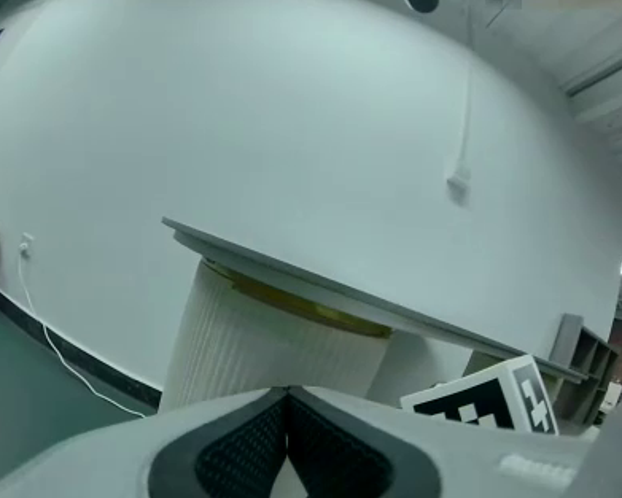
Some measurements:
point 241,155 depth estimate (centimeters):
83
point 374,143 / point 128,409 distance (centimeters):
139
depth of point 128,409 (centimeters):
64
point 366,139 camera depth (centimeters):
88
